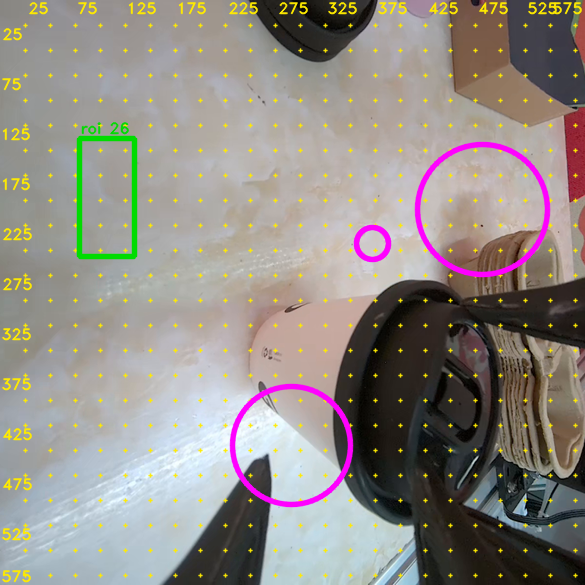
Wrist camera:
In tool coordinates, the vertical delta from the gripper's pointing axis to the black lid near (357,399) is 0.7 cm up.
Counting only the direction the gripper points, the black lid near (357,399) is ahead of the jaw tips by 2.0 cm.
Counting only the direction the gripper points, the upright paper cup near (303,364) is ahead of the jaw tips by 5.2 cm.
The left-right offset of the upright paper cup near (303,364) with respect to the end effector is 1.4 cm left.
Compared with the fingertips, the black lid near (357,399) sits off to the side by 0.7 cm right.
